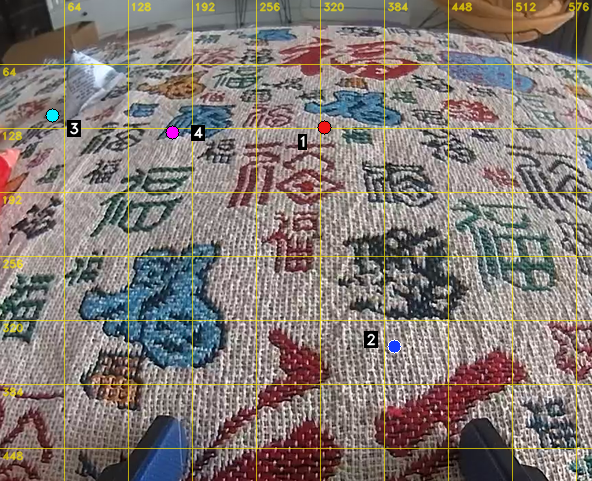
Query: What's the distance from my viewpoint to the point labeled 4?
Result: Roughly 0.257 metres from the viewpoint.
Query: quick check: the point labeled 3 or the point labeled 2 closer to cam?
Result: The point labeled 2, by the look of it.
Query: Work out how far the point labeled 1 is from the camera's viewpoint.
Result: Estimated at 0.246 metres.
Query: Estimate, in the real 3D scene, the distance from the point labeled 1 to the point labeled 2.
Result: 0.152 metres or so.
